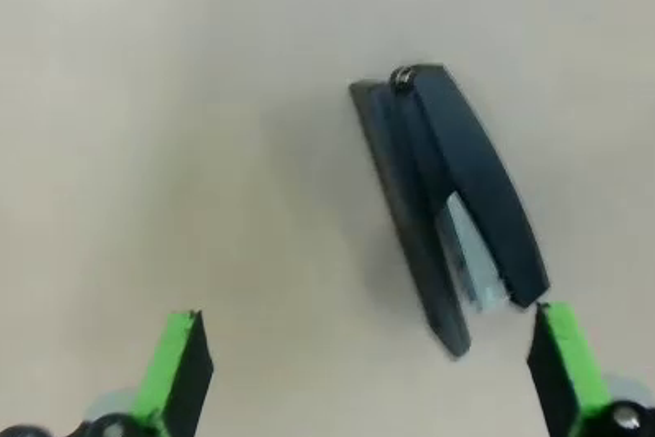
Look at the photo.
width (the black stapler @ (x=467, y=239)) (centimetres) = 5.0
